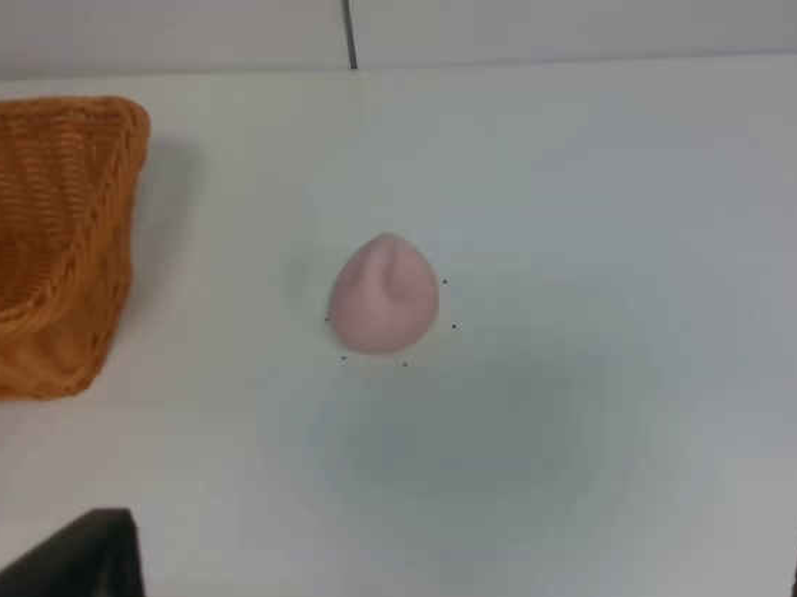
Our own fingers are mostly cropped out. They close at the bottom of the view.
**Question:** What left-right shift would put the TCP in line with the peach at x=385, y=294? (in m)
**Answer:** Left by 0.031 m

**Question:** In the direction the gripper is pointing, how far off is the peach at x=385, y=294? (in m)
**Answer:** ~0.351 m

